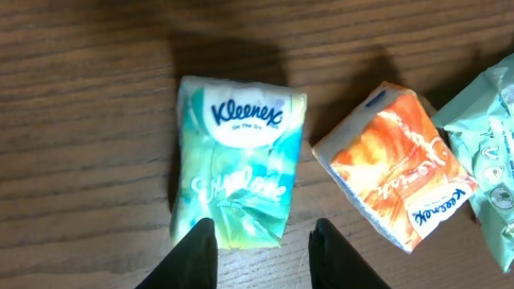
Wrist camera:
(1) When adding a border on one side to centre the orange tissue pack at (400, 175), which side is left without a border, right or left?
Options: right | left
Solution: left
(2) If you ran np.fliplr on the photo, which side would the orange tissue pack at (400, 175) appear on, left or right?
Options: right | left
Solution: left
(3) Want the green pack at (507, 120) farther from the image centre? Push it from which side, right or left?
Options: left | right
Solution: left
